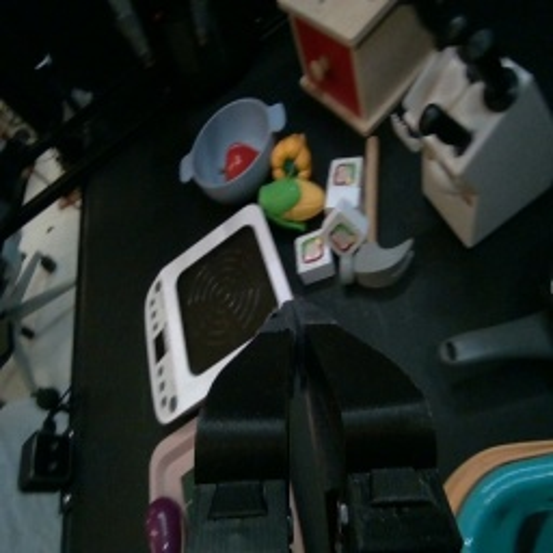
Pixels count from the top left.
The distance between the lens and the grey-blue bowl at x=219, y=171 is 51.2 cm.
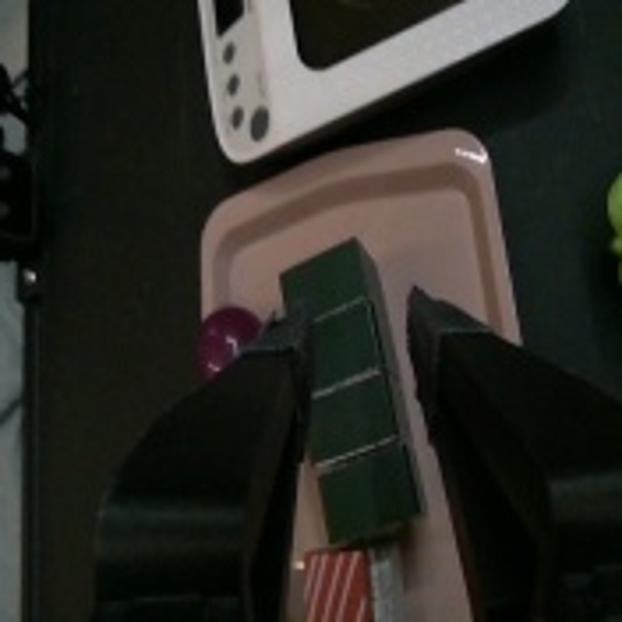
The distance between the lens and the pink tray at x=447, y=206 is 25.7 cm.
